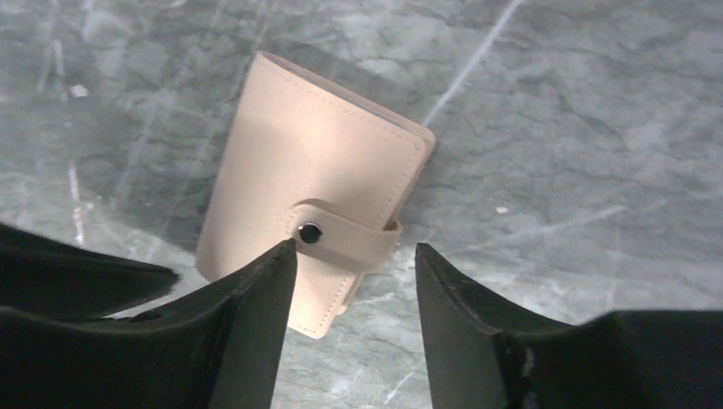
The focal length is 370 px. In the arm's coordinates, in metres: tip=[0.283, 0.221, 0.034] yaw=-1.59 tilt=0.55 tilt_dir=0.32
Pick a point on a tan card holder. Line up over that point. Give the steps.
Tan card holder: pixel (327, 155)
Spot straight below the gripper: (354, 248)
Error right in the image ≈ -0.012 m
Error up in the image ≈ 0.037 m
Image right, in the arm's axes = (cos(yaw), sin(yaw)) = (cos(-1.59), sin(-1.59)) = (-0.019, -1.000)
Image up, in the arm's axes = (-sin(yaw), cos(yaw)) = (1.000, -0.019)
Move = error right × image right + error up × image up = -0.012 × (-0.019, -1.000) + 0.037 × (1.000, -0.019) = (0.037, 0.011) m
Target = tip + move = (0.283, 0.221) + (0.037, 0.011) = (0.320, 0.232) m
Distance to move = √(0.037² + 0.011²) = 0.039 m
Lined up to begin with (within 0.02 m)? 0.039 ≥ 0.02, so no
